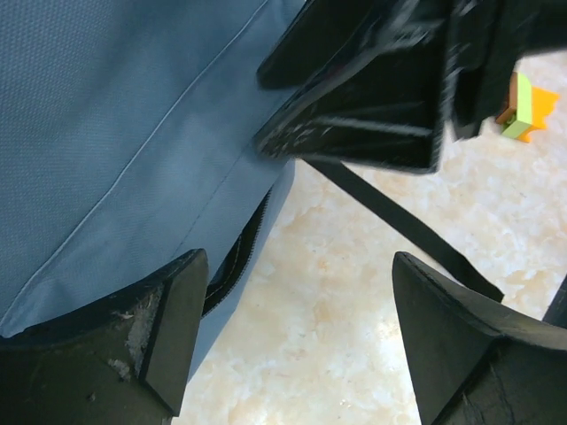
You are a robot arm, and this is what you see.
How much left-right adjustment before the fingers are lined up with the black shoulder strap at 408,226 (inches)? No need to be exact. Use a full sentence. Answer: Centering the tool tip on the black shoulder strap at 408,226 calls for a sideways translation of 5 inches right.
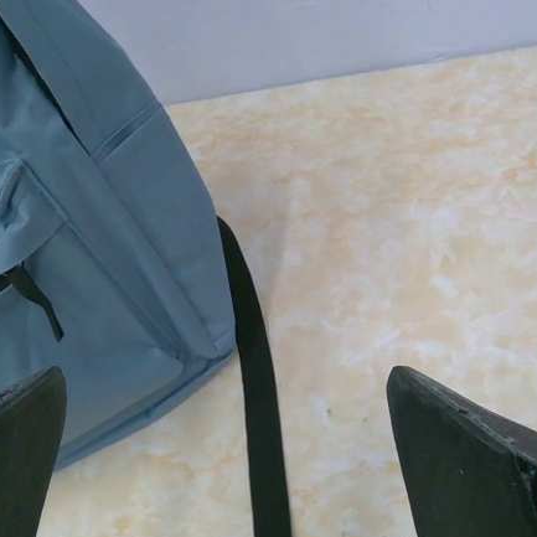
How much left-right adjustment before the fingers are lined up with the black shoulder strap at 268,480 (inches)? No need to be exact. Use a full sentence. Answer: Centering the tool tip on the black shoulder strap at 268,480 calls for a sideways translation of 1 inch right.
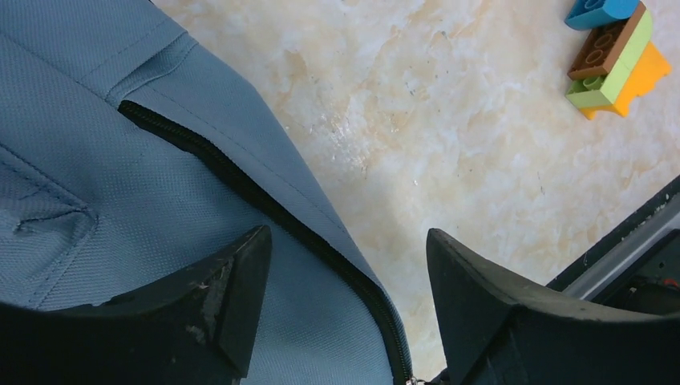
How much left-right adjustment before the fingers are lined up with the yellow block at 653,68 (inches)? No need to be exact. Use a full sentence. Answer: Centering the tool tip on the yellow block at 653,68 calls for a sideways translation of 10 inches right.
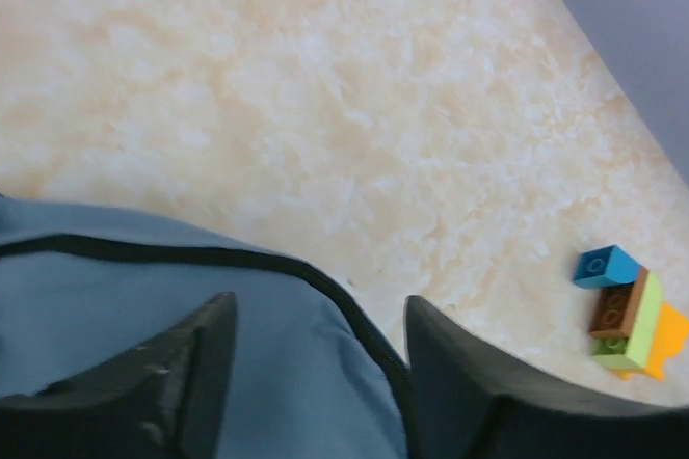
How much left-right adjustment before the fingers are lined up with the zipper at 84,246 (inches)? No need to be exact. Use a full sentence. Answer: Centering the tool tip on the zipper at 84,246 calls for a sideways translation of 4 inches left.
